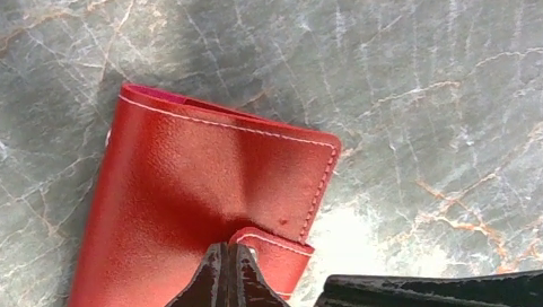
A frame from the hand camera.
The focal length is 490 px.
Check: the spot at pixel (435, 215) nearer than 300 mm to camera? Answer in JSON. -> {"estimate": true}
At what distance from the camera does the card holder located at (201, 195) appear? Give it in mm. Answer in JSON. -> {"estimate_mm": 146}
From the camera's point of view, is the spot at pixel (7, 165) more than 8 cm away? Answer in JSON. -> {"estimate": true}
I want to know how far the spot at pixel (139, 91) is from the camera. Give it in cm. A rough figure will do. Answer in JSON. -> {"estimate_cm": 13}
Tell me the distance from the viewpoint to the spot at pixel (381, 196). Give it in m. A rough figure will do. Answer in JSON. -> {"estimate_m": 0.20}
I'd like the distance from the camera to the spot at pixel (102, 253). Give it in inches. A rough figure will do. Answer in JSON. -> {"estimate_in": 6}
